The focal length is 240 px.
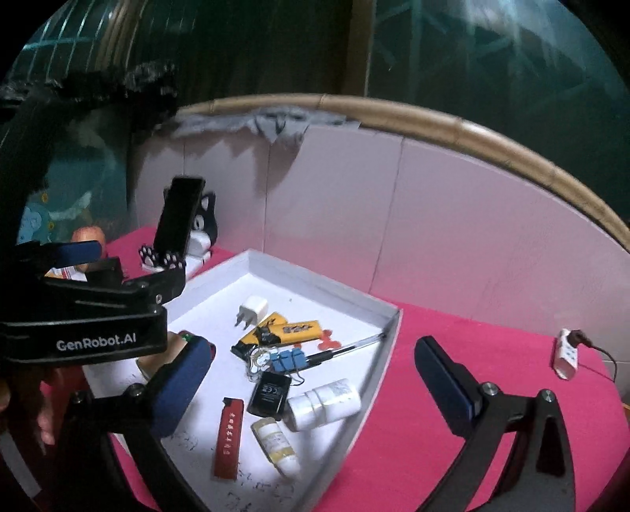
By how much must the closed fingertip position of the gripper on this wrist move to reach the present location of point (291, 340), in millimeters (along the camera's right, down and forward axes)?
(-25, 49, 140)

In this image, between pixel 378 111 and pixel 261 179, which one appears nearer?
pixel 378 111

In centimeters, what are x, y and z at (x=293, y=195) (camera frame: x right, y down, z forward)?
(-2.9, -11.1, 37.3)

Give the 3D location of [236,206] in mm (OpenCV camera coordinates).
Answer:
(-136, -107, 411)

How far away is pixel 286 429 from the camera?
0.185 metres

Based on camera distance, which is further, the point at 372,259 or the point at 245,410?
the point at 372,259

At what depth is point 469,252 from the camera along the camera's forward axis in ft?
1.045

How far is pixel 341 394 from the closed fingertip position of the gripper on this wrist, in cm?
9.7

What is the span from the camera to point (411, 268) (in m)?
0.361

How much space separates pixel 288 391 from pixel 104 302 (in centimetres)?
17.8

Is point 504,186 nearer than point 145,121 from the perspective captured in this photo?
Yes

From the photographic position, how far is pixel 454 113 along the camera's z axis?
1.243 ft

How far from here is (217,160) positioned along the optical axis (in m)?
0.384

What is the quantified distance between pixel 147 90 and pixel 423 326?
2.128ft

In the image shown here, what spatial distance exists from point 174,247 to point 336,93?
415 millimetres

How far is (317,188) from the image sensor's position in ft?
1.168

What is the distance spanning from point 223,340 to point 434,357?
0.802 feet

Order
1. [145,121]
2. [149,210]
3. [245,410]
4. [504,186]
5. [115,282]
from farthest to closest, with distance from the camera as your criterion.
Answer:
[149,210]
[145,121]
[115,282]
[504,186]
[245,410]

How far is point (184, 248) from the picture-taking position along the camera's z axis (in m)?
0.358

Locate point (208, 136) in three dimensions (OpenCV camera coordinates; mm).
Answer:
(-190, -237, 369)

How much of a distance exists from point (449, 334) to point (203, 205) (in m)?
0.454

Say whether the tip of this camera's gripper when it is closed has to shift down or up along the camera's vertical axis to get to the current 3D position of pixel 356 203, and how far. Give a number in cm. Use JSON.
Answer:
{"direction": "up", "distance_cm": 13.0}

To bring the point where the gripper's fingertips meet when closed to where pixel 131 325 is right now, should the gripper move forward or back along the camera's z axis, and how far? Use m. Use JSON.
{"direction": "back", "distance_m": 0.053}

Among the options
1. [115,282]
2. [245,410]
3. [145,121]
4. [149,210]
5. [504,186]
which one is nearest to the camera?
[245,410]

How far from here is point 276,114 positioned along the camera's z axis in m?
0.326

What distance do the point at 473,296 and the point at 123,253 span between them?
66.8 centimetres

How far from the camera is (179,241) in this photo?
358 millimetres
